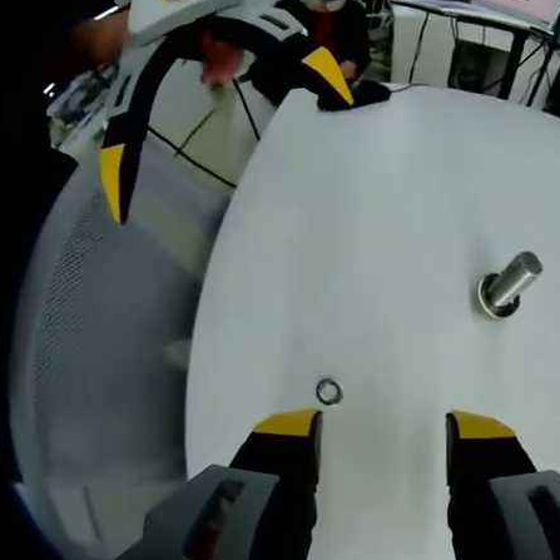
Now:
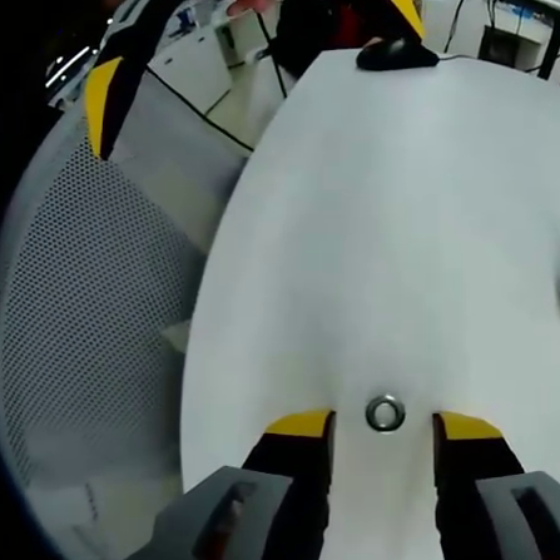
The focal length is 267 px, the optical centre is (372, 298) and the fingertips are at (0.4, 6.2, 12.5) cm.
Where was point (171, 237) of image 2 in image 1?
[168, 267]
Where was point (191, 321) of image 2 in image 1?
[191, 342]
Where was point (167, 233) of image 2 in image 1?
[165, 264]
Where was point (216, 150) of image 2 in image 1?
[202, 192]
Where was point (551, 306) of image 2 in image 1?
[465, 309]
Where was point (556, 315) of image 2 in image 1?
[470, 316]
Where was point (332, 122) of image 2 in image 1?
[297, 165]
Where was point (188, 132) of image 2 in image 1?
[178, 178]
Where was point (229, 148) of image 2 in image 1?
[214, 189]
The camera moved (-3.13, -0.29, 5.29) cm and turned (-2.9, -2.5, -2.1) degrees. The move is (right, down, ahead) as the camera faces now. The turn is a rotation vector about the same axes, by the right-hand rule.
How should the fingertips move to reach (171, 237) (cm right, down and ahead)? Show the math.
Same point in image 1: (168, 267)
Lens distortion: too large to triangulate
Estimated depth ≈ 14.5 cm
Right of the camera ≈ -14.2 cm
Down from the camera ≈ -4.4 cm
Offset = (right, down, depth) - fingertips = (-14.2, -4.4, 14.5) - (0.4, 6.2, 12.5) = (-14.6, -10.6, 2.0) cm
Would the fingertips close on that exact spot? no
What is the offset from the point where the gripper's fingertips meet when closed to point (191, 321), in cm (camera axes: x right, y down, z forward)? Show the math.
Same point in image 1: (191, 342)
Lens distortion: too large to triangulate
Estimated depth ≈ 15.1 cm
Right of the camera ≈ -12.4 cm
Down from the camera ≈ 1.5 cm
Offset = (right, down, depth) - fingertips = (-12.4, 1.5, 15.1) - (0.4, 6.2, 12.5) = (-12.8, -4.7, 2.6) cm
Would the fingertips close on that exact spot? no
